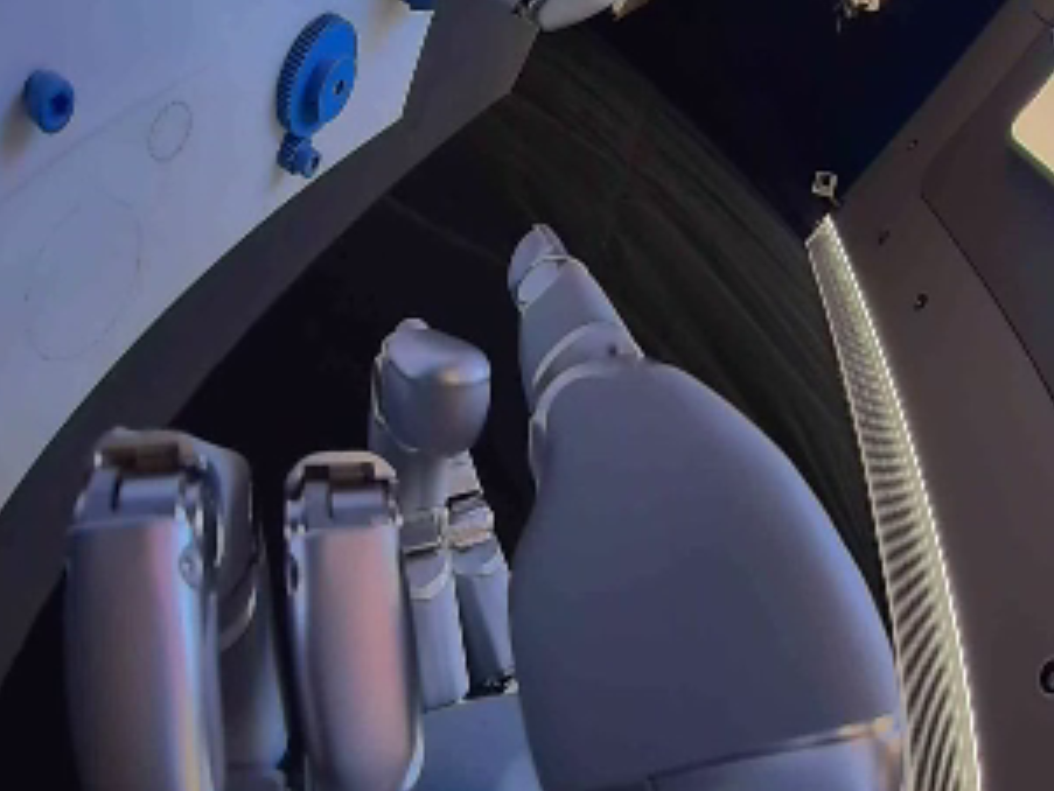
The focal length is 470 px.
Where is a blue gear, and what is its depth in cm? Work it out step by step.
Pixel: (320, 68)
Edge pixels: (294, 134), (341, 17)
Size in pixels = √((341 − 294)² + (134 − 17)²) = 126 px
Physical size ≈ 5.8 cm
Distance from the camera = focal length × physical size / size in pixels = 470 × 5.8 / 126 = 21.6 cm
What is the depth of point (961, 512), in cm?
114.2
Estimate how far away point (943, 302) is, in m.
1.496
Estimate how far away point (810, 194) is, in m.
2.490
